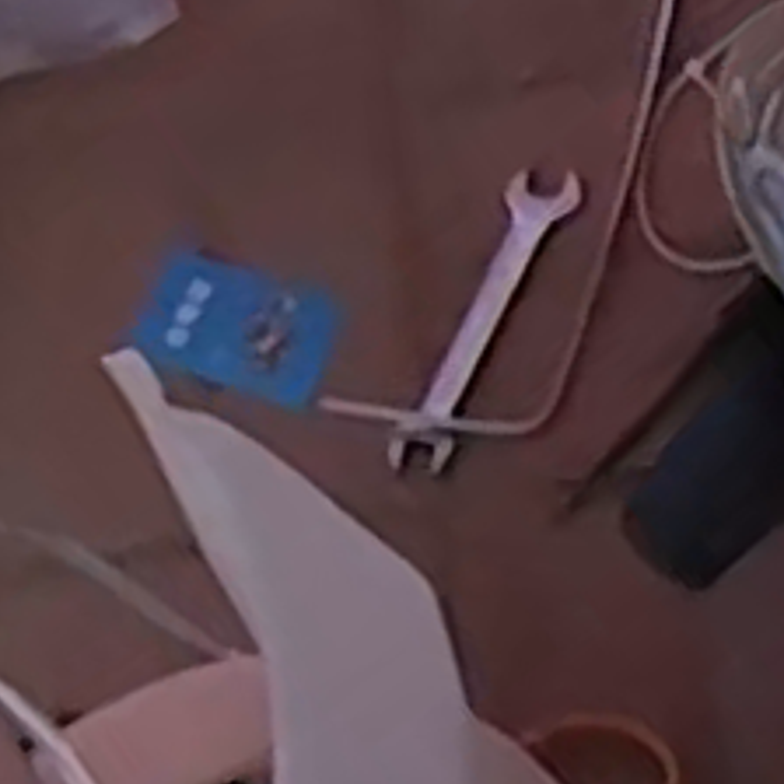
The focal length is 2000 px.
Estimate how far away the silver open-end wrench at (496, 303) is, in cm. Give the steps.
Edge pixels: (545, 188), (400, 473)
Actual span across the view ≈ 14.1 cm
Span in the image = √((545 − 400)² + (473 − 188)²) = 320 px
Depth = focal length × actual span / span in the image = 2000 × 14.1 / 320 = 88.1 cm
